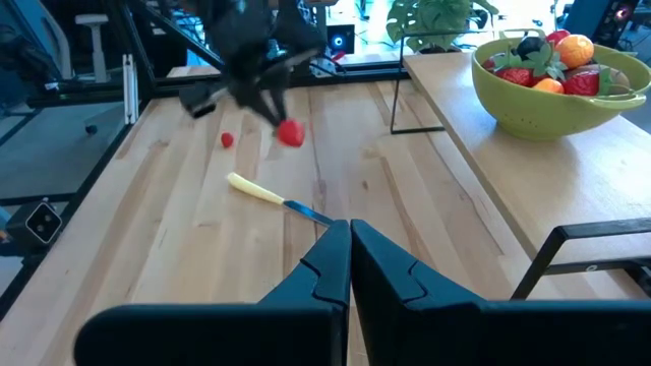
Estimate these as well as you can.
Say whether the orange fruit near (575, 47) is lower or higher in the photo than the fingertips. In the photo, the orange fruit near (575, 47) appears higher than the fingertips.
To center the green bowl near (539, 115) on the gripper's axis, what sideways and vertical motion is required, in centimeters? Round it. Move the gripper 18 centimeters right and 1 centimeter up.
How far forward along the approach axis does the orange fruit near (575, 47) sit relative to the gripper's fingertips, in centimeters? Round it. Approximately 22 centimeters.
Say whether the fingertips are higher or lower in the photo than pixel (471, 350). In the photo, the fingertips appear higher than pixel (471, 350).
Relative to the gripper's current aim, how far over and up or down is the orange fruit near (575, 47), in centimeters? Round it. Shift 21 centimeters right and 7 centimeters up.
